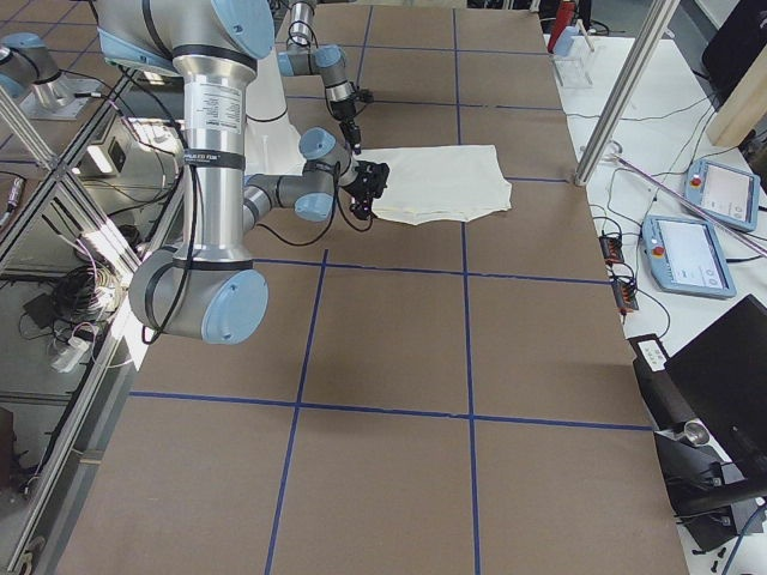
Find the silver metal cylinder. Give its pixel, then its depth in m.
(695, 430), 1.060 m
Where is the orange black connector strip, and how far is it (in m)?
(624, 288), 1.273 m
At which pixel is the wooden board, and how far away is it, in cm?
(743, 107), 159.0 cm
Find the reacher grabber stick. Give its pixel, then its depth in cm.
(610, 156), 166.1 cm
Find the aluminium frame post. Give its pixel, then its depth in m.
(658, 19), 1.011 m
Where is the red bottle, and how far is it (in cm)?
(563, 17), 197.7 cm
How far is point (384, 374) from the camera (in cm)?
106.1
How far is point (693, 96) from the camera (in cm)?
190.0
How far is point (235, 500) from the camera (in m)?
0.906
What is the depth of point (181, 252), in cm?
64.8
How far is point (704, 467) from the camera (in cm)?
99.1
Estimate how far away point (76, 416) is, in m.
1.713
